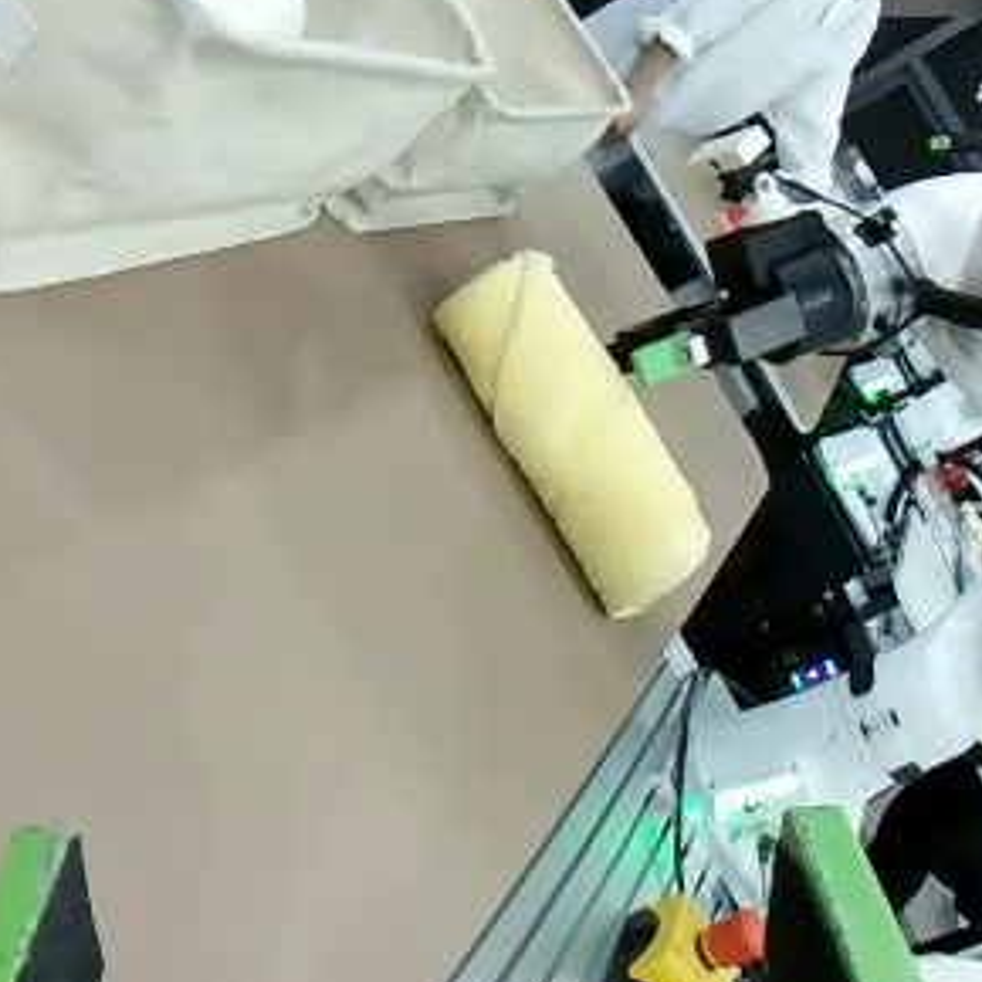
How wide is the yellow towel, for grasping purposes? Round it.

3 inches

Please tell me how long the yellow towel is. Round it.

8 inches

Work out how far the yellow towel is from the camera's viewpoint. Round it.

27 inches

